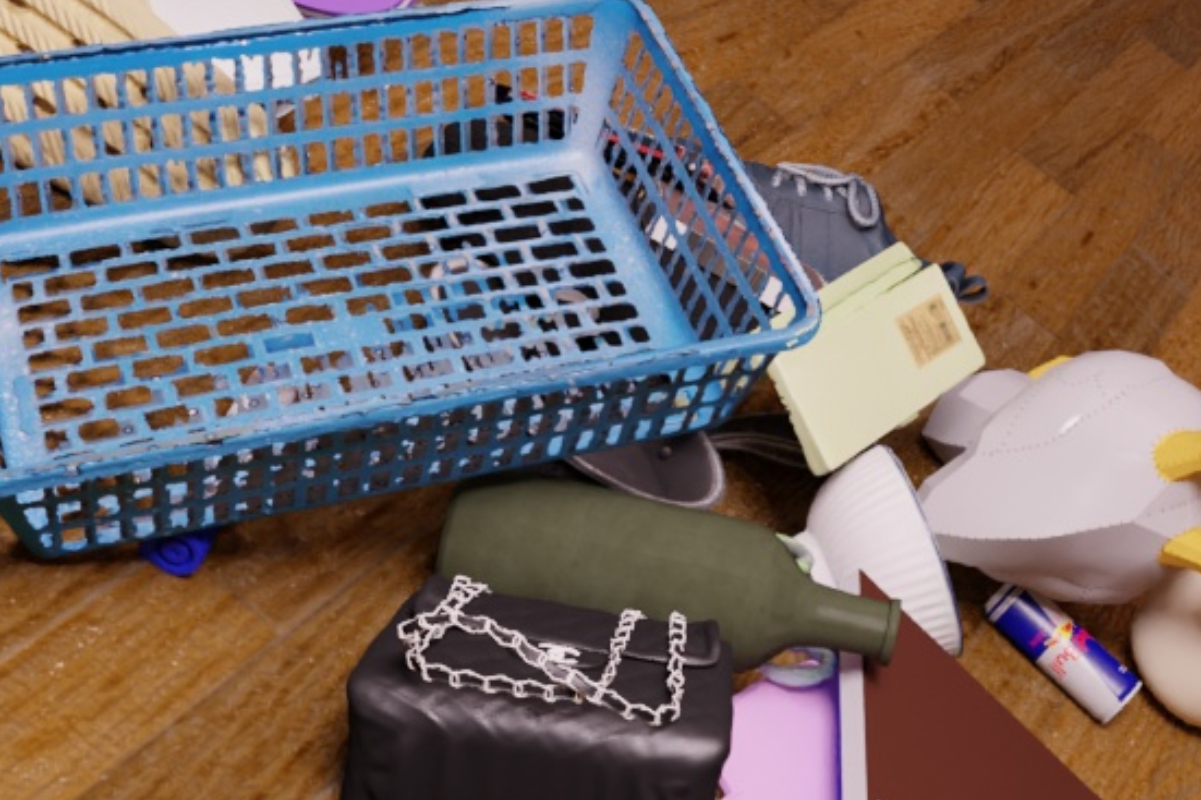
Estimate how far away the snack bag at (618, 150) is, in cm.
121.6
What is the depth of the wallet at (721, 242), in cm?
119.1
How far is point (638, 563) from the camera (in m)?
0.872
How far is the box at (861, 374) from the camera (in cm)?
108.9
